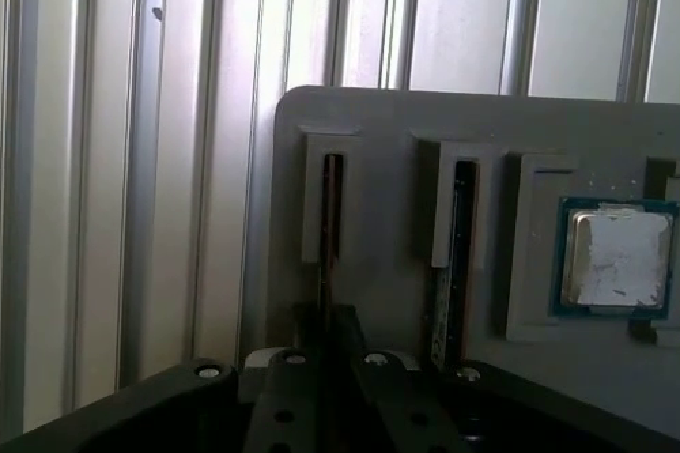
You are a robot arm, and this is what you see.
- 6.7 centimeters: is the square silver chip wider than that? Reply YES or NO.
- NO
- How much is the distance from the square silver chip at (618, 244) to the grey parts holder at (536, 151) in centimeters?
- 3.5 centimeters
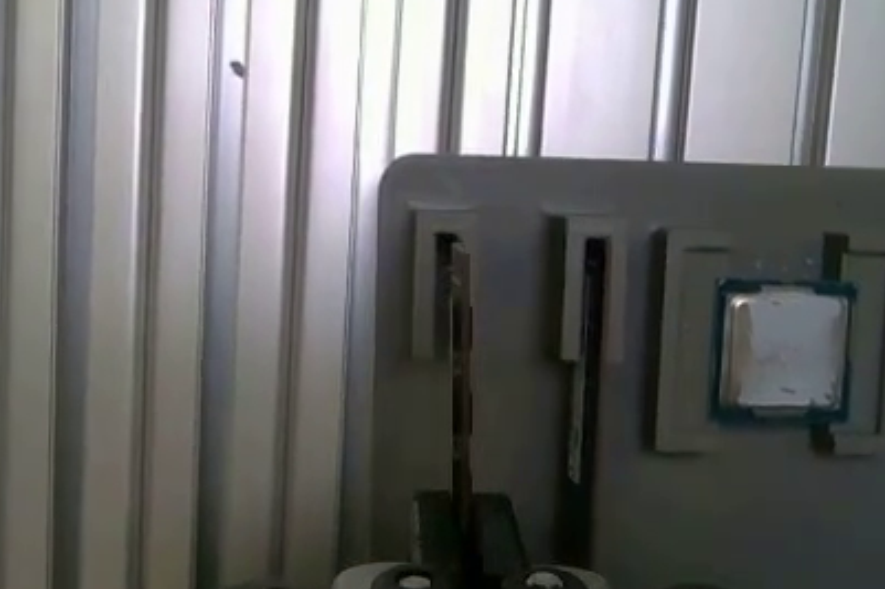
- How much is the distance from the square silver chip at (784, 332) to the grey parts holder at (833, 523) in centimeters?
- 6.0 centimeters
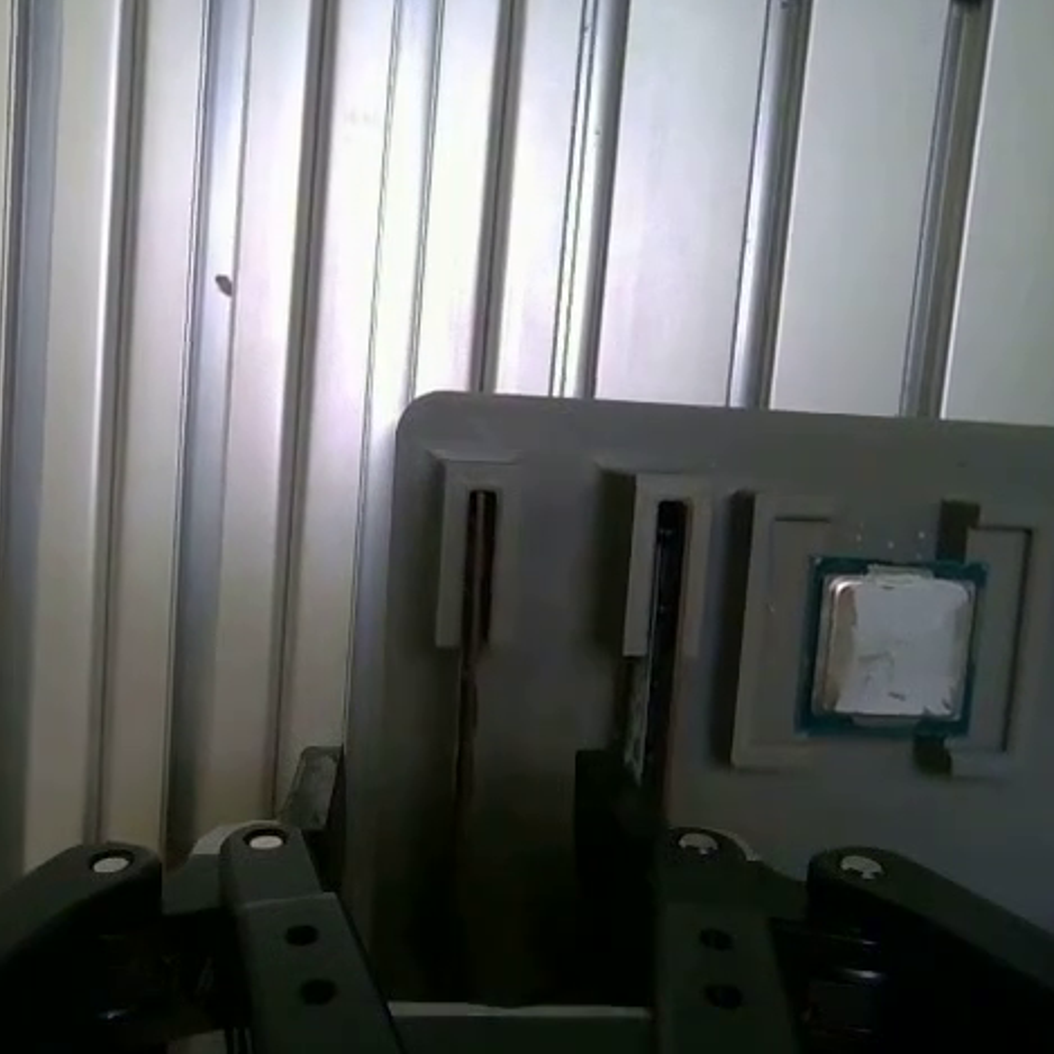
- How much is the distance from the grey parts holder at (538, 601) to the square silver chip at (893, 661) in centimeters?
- 7.3 centimeters
